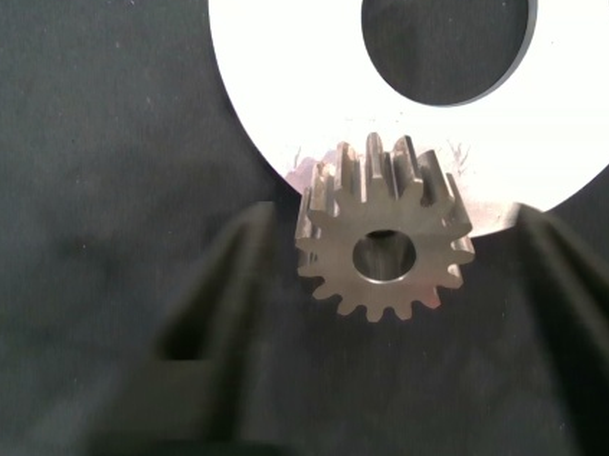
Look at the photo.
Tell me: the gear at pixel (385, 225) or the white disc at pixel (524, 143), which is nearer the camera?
The gear

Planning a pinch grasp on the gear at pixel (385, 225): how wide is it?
4.0 centimetres

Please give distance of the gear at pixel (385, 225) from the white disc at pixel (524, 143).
6.6 centimetres

